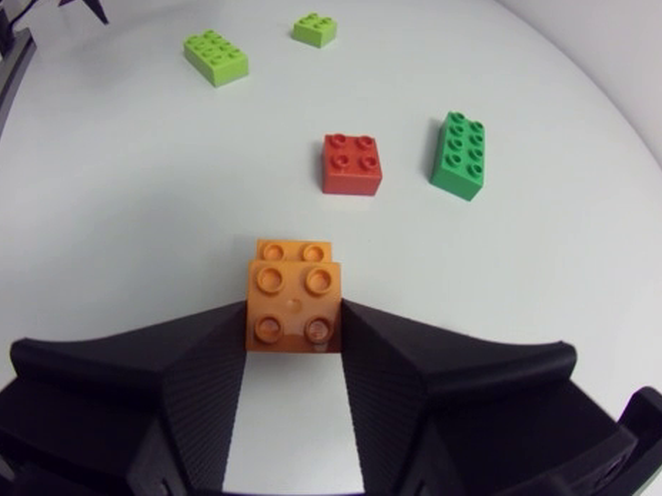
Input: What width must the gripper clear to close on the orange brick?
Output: 3.2 cm
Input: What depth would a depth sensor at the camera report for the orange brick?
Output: 11.1 cm
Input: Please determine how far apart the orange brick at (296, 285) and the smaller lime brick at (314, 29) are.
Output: 25.1 cm
